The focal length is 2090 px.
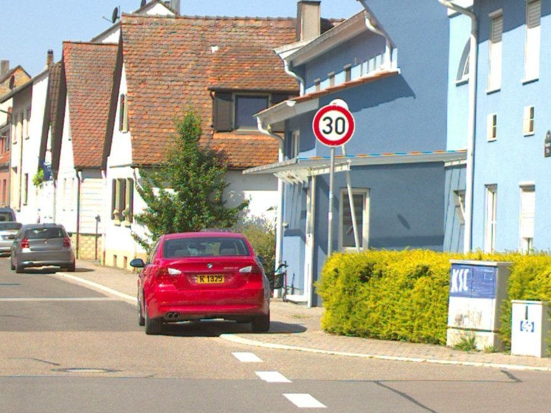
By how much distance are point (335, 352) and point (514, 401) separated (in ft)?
21.2

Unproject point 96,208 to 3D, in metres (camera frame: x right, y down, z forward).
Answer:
(-6.39, 0.07, 74.71)

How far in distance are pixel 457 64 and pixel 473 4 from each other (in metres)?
1.26

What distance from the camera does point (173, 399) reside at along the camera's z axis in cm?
1868

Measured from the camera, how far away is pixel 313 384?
21.0m

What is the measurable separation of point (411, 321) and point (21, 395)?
30.5 ft

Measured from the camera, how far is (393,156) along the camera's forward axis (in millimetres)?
35053

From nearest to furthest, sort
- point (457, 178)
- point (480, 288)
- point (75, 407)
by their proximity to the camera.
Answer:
1. point (75, 407)
2. point (480, 288)
3. point (457, 178)

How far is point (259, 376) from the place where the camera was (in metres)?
21.8

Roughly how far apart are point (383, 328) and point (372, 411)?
983 centimetres

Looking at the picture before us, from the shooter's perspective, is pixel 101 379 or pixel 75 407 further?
pixel 101 379

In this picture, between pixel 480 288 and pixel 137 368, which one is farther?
pixel 480 288

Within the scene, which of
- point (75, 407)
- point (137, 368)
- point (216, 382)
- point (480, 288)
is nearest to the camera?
point (75, 407)

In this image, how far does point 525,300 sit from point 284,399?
7.30 metres

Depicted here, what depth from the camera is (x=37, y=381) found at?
67.8 ft

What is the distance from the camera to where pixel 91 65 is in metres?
77.1

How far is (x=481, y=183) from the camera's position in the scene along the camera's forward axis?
124 feet

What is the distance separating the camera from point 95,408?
698 inches

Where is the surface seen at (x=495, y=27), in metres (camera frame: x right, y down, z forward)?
(3.66, -2.95, 34.69)

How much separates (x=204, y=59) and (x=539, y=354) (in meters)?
39.0

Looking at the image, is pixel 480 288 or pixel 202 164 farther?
pixel 202 164

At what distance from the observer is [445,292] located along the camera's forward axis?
2676cm

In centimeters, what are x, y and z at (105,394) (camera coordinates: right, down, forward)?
(-157, 172, 1921)
